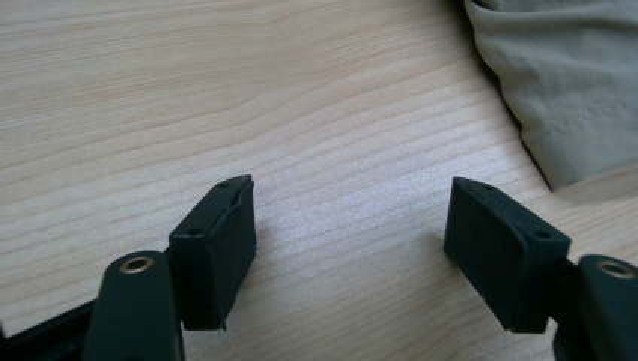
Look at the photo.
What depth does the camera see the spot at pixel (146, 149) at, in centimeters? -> 12.5
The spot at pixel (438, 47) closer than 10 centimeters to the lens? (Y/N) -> N
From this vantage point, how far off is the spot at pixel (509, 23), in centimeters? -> 12.7
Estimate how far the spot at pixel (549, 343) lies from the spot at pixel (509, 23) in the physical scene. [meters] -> 0.114
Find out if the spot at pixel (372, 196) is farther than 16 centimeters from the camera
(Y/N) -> N
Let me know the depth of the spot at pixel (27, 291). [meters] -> 0.099
